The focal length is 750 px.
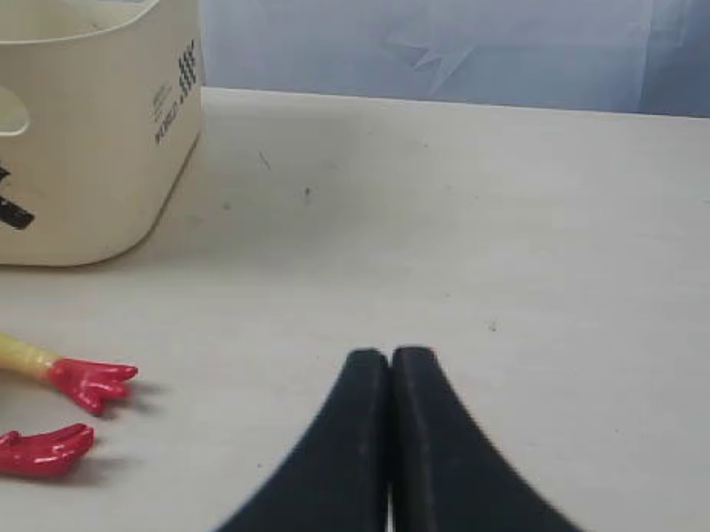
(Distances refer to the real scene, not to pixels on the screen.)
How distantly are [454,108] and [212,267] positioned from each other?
29.4 cm

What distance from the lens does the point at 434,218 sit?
0.51 meters

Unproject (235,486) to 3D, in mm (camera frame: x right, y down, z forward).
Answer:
(-50, 92, 331)

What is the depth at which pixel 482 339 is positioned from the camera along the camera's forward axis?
41.0 cm

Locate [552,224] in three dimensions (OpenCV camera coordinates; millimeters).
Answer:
(133, -28, 503)

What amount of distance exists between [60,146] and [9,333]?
10.0cm

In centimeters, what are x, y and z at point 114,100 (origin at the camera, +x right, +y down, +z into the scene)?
(-12.8, -8.9, 40.6)

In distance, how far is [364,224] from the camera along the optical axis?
49.9cm

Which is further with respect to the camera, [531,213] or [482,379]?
[531,213]

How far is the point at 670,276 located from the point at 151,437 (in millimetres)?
311

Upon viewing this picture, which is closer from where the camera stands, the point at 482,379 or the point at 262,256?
the point at 482,379

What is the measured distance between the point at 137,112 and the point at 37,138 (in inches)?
2.20

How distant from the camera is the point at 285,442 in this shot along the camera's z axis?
1.151ft

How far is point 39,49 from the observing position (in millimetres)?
363

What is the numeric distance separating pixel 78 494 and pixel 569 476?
0.680ft

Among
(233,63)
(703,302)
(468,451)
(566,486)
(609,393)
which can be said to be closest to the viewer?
(468,451)

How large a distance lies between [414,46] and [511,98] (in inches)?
4.63

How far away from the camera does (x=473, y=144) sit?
59.6cm

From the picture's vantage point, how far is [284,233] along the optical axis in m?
0.49

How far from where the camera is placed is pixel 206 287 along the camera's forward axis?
44.1 cm

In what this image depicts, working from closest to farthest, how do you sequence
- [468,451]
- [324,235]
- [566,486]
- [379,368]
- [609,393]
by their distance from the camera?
[468,451] → [379,368] → [566,486] → [609,393] → [324,235]

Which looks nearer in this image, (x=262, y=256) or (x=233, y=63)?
(x=262, y=256)

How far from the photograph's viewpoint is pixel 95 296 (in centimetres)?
43.3
